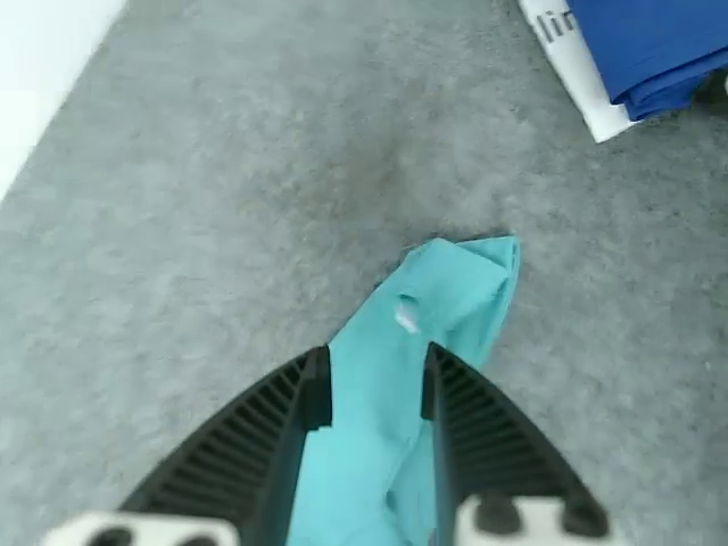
[INFO] the surface at (519, 339) camera range (millimeters): 294
[INFO] the surface at (519, 339) distance from the surface at (480, 509) (millimeters): 231
[INFO] depth order the surface at (98, 255) vs the surface at (686, 337) - farther: surface at (98, 255)
[INFO] estimated depth of the surface at (138, 338) (millimeters): 352
[INFO] depth of the surface at (721, 250) (millimeters): 277
[INFO] depth at the surface at (580, 59) (millimeters): 294
[INFO] distance between the surface at (138, 338) and the surface at (98, 255) (millimeters): 72
